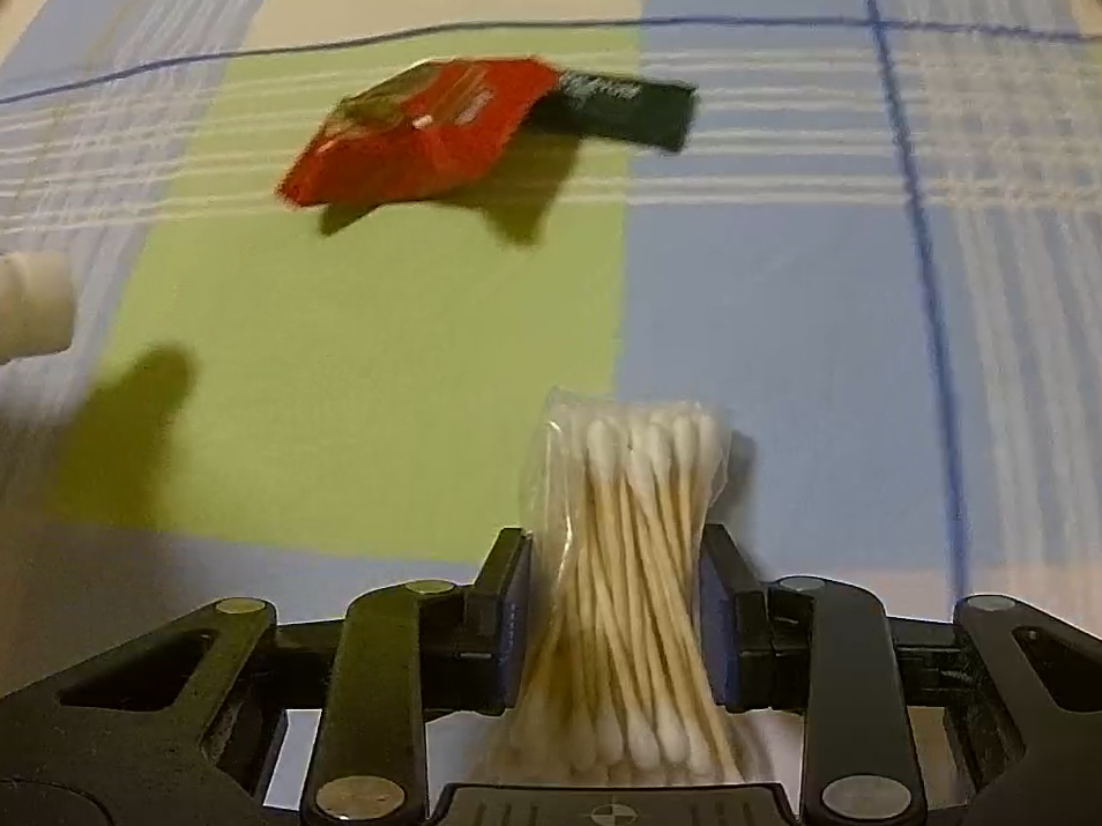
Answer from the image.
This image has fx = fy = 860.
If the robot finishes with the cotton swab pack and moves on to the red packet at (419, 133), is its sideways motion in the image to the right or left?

left

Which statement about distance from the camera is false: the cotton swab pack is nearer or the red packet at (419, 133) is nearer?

the red packet is nearer

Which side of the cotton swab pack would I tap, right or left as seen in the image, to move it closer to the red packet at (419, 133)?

right

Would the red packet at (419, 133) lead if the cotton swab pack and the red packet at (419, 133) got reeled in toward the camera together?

no

